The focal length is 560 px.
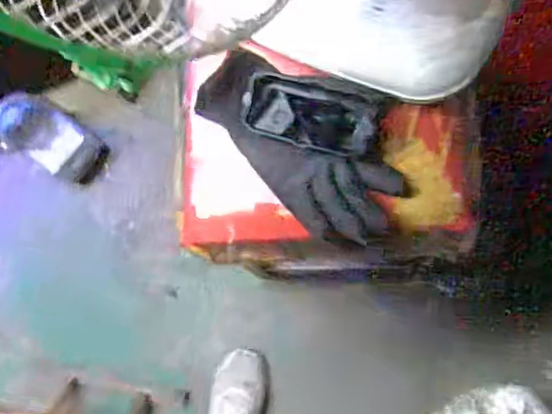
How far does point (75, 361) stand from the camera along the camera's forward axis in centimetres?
105.3

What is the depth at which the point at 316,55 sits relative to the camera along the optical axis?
479 mm

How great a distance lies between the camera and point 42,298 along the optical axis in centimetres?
109.5

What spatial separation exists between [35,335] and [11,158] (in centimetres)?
34.8

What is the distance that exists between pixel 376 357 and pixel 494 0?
0.696 metres

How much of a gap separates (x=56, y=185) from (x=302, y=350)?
0.563 meters

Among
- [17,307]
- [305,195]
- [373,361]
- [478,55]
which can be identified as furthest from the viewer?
[17,307]

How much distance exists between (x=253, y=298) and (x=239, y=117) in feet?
1.888

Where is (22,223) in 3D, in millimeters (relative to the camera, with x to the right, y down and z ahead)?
(-507, 33, 1118)

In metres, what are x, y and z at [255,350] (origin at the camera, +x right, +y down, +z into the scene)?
(-0.037, 0.258, 1.009)

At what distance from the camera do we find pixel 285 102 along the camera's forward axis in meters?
0.485

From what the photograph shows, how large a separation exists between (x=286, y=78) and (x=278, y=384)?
0.675 m

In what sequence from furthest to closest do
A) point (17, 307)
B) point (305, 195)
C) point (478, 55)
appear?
point (17, 307)
point (305, 195)
point (478, 55)

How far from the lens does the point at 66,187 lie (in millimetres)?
1073

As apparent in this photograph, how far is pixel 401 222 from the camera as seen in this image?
49.4 centimetres

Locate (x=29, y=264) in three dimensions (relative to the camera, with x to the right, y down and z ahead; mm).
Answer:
(-490, 115, 1110)

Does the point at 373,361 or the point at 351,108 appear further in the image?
the point at 373,361

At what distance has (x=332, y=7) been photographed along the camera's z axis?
1.560 feet

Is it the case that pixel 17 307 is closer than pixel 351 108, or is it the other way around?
pixel 351 108

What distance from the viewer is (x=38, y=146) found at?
0.987 m

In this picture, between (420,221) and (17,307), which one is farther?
(17,307)

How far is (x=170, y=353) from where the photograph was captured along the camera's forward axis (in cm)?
104.1

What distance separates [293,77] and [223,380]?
665 mm
